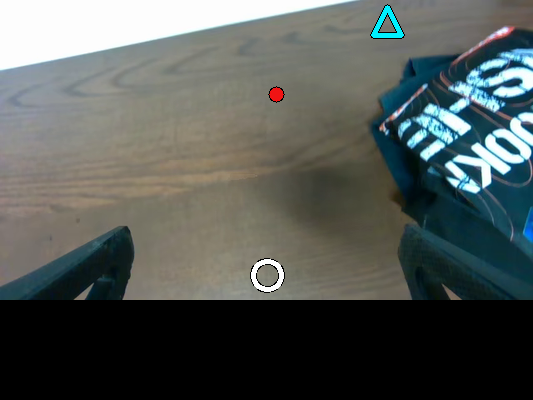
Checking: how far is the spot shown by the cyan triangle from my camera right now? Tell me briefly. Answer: About 49.6 cm from the camera.
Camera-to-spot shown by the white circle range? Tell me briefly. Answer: Approximately 30.2 cm.
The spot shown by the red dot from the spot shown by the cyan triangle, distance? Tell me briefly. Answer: It's about 26.3 cm.
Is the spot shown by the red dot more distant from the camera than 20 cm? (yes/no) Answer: yes
